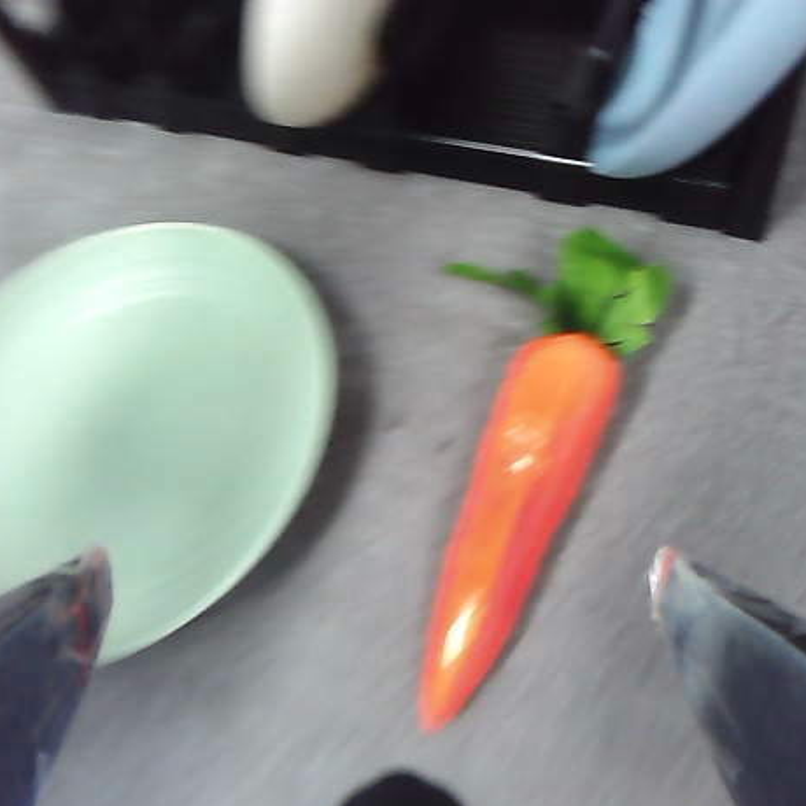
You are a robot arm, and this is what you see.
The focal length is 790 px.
| fingertip distance (the green plate at (132, 402)) | 25.5 centimeters |
| the carrot at (552, 410) range from camera | 26.9 centimeters |
| the carrot at (552, 410) left or right of hand | Right |
